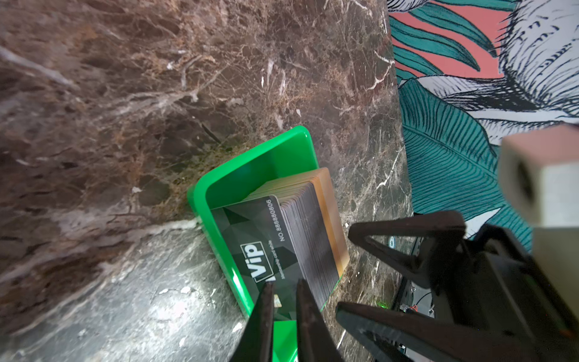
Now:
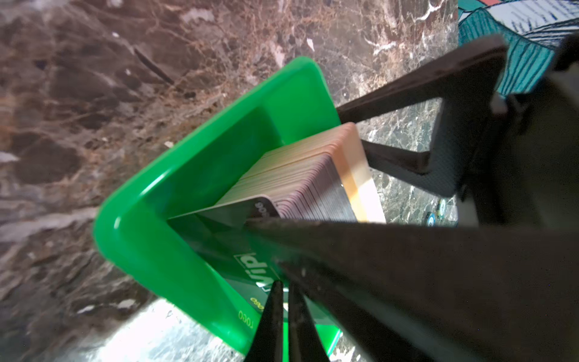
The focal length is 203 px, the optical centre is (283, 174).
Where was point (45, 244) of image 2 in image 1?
[147, 244]
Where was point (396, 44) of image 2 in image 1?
[354, 107]
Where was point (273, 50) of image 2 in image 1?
[276, 118]
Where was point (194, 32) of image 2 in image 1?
[233, 112]
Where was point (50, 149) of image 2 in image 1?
[156, 185]
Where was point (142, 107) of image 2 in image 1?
[203, 158]
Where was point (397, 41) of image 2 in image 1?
[354, 105]
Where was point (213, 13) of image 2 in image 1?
[243, 99]
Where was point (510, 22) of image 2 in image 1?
[433, 88]
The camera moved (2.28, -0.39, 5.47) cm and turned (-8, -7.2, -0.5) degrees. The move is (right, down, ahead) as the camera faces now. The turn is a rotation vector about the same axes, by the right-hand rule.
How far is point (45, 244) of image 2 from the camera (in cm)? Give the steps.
Same point in image 1: (147, 244)
Lens distortion: small
Corrected for the turn = (147, 244) rotated by (8, 7.2, 0.5) degrees = (185, 209)
Disparity in x = 185 − 45 = 140 px
Pixels from centre = 185 − 283 = -98 px
Depth = (focal length × move right − pixels from centre × move ahead) ÷ disparity = (203 × 2.28 − (-98) × 5.47) ÷ 140 = (462.84 − (-536.06)) ÷ 140 = 998.9 ÷ 140 = 7.1 cm
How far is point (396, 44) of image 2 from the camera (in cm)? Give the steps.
Same point in image 1: (354, 107)
Lens distortion: small, but non-square pixels can throw off triangulation
Depth ≈ 21.2 cm
